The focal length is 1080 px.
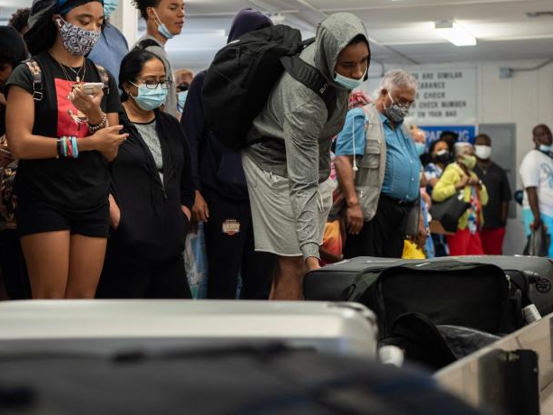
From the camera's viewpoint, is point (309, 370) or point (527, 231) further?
point (527, 231)

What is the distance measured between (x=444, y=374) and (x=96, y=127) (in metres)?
2.47

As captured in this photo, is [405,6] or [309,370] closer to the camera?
[309,370]

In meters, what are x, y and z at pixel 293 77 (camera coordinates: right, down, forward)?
(0.06, -0.46, 3.85)

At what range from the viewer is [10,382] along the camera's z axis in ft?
2.59

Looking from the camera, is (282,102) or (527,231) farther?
(527,231)

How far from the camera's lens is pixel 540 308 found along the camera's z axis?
3648mm

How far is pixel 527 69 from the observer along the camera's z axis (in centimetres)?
1540

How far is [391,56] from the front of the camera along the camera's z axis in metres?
14.7

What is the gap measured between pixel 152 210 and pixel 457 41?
9.76 meters

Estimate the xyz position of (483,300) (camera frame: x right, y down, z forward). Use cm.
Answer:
(56, 26, 299)

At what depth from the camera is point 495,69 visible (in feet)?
51.1

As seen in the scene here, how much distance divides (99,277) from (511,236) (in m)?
12.3

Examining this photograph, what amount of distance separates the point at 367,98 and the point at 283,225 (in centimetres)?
229

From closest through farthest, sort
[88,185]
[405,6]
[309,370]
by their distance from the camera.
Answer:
[309,370] → [88,185] → [405,6]

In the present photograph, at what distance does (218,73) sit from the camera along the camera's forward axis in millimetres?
4140

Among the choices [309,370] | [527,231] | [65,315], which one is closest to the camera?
[309,370]

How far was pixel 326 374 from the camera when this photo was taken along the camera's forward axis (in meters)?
0.89

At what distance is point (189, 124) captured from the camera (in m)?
4.87

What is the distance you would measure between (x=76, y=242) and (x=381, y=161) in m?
2.07

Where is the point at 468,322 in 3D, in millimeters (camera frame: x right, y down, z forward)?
(526, 315, 3000)

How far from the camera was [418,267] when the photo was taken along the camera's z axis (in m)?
3.08

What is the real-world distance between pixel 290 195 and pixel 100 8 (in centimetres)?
97
